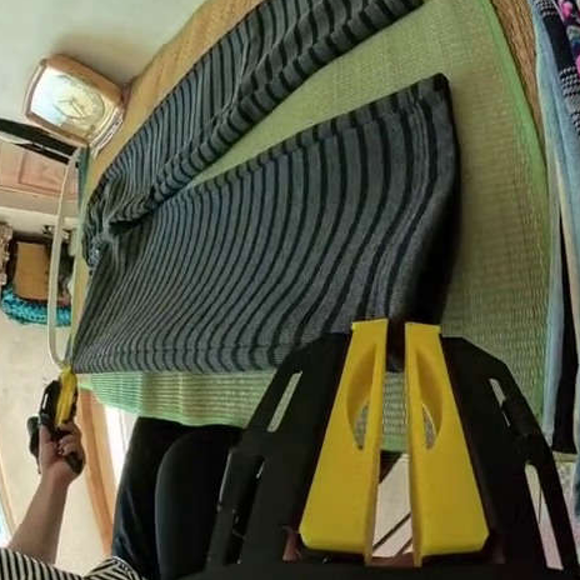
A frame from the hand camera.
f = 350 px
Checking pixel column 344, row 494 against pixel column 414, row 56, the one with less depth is pixel column 344, row 494.
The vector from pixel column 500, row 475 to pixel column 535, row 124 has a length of 23.4 centimeters.
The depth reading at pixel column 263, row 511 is 6.2 centimeters.
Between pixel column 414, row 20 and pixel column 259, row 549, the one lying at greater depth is pixel column 414, row 20.
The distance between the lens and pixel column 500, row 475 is 5.6 centimeters.
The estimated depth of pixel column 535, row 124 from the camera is 18.4 centimeters.
